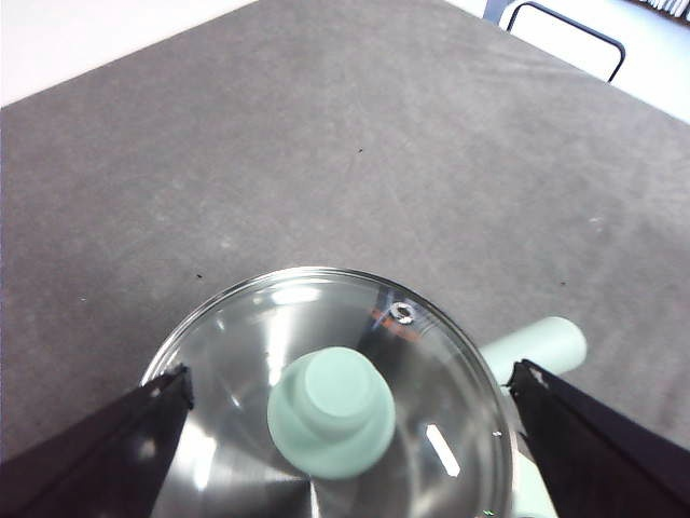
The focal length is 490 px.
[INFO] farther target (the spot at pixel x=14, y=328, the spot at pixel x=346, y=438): the spot at pixel x=14, y=328
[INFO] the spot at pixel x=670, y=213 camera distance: 54.0 centimeters
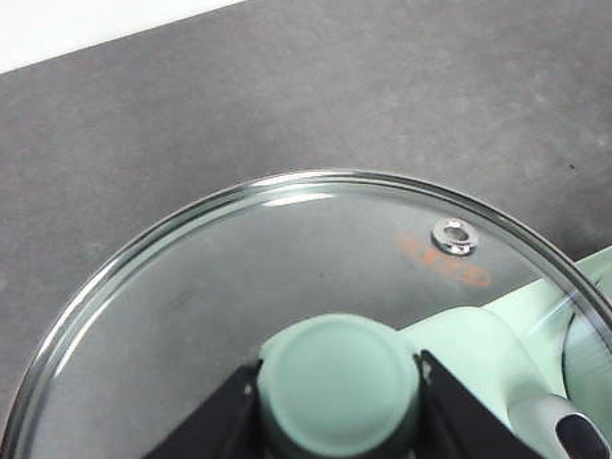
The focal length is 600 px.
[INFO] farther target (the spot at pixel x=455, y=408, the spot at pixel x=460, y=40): the spot at pixel x=460, y=40
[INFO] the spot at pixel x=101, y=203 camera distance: 46.5 centimeters
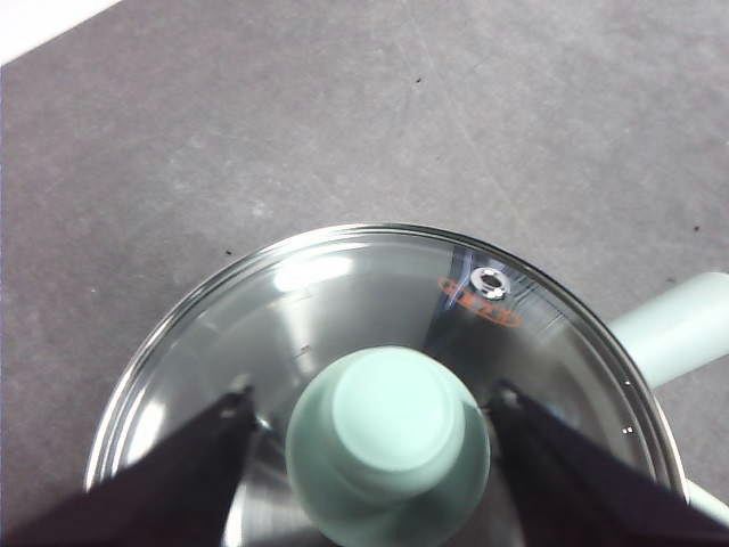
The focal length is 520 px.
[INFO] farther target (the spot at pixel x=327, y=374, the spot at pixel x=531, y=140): the spot at pixel x=531, y=140
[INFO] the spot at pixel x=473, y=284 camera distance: 17.1 centimeters
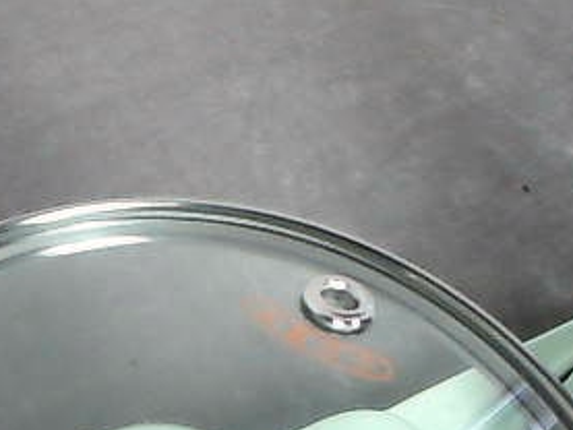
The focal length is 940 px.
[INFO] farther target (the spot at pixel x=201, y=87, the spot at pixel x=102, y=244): the spot at pixel x=201, y=87
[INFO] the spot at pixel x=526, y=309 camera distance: 46.5 centimeters
